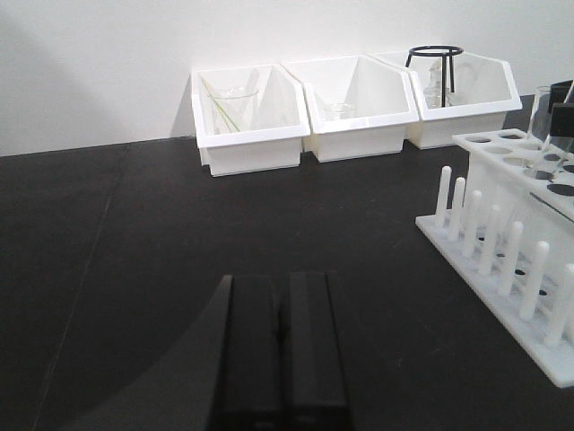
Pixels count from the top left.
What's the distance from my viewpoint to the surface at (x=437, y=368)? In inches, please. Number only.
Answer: 12.4
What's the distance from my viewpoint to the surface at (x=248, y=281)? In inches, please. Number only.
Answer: 4.3
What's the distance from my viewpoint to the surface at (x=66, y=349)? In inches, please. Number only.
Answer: 14.0
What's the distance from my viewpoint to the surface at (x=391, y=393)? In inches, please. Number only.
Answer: 2.9
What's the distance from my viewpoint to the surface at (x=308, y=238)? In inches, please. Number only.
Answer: 18.9
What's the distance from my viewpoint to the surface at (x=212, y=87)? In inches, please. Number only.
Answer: 30.5
